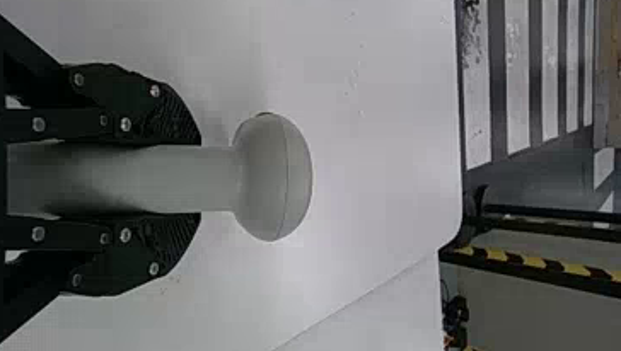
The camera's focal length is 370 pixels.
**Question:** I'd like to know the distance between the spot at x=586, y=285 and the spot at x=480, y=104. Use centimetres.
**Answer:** 150.9 centimetres

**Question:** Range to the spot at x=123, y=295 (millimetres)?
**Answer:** 222 millimetres

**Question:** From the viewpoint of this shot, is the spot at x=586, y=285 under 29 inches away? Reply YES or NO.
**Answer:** NO

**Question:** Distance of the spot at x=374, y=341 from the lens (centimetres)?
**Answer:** 45.6 centimetres

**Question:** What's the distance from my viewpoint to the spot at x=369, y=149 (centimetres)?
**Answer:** 37.1 centimetres

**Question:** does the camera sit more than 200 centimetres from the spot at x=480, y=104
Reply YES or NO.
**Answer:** YES

